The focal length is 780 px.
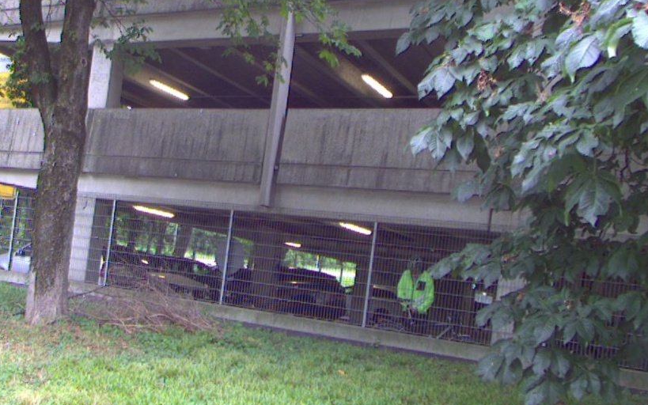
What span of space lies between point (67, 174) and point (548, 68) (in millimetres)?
6632

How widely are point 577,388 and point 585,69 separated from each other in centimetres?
270

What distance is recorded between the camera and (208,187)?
43.7 feet

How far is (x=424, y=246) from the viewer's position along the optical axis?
19.4 metres

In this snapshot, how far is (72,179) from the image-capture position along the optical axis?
28.4ft

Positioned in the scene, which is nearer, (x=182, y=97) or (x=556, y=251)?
(x=556, y=251)

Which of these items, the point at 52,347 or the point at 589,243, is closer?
the point at 589,243

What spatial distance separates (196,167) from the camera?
13220 millimetres

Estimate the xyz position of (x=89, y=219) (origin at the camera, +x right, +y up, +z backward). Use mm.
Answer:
(-4413, -289, -14232)

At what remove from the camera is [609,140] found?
3594mm

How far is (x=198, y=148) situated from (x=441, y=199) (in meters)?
4.23

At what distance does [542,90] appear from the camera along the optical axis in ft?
13.9

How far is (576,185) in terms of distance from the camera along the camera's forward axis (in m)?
3.73

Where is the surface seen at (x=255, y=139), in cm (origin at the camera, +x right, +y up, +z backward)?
(-114, 98, -1290)

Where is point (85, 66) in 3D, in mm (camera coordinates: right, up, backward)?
(-2704, 1489, -8684)

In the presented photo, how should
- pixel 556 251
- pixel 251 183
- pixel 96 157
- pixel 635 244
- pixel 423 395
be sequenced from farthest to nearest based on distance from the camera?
pixel 96 157 > pixel 251 183 > pixel 423 395 > pixel 556 251 > pixel 635 244

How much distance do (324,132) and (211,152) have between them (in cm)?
207

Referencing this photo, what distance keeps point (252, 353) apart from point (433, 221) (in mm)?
4263

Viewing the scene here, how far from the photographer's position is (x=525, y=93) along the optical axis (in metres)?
4.25

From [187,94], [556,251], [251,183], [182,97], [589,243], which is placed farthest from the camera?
[187,94]

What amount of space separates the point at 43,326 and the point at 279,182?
518 centimetres

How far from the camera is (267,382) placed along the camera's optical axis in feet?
23.6
